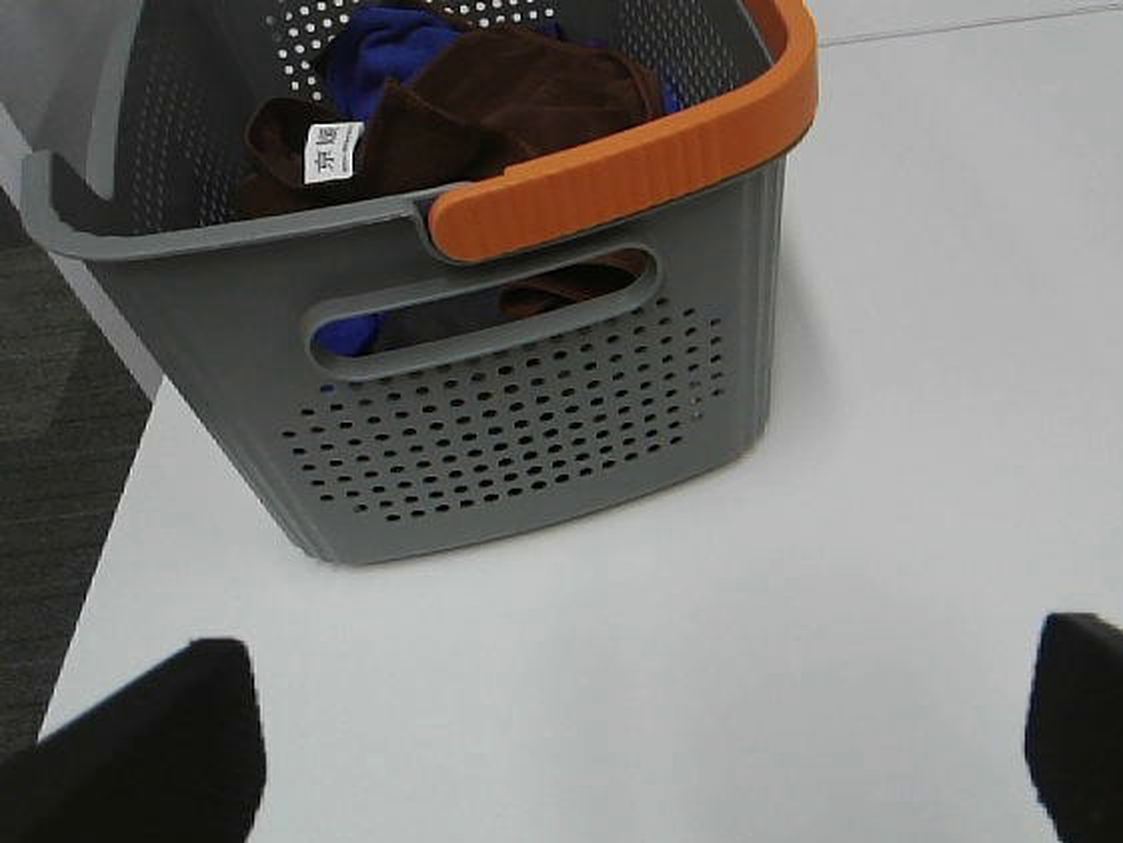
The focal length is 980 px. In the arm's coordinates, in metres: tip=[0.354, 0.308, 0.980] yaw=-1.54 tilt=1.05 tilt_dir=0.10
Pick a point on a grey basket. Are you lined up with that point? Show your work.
Grey basket: at (523, 421)
Going straight down, the gripper lands: below the image
Offset right in the image ≈ -0.062 m
Offset up in the image ≈ 0.196 m
Image right, in the arm's axes = (cos(yaw), sin(yaw)) = (cos(-1.54), sin(-1.54)) = (0.031, -1.000)
Image up, in the arm's axes = (-sin(yaw), cos(yaw)) = (1.000, 0.031)
Move = offset right * image right + offset up * image up = -0.062 * (0.031, -1.000) + 0.196 * (1.000, 0.031) = (0.194, 0.068) m
Target = tip + move = (0.354, 0.308) + (0.194, 0.068) = (0.548, 0.376) m
Distance to move = sqrt(0.194^2 + 0.068^2) = 0.206 m
Lined up (within 0.02 m)? 0.206 >= 0.02, so no
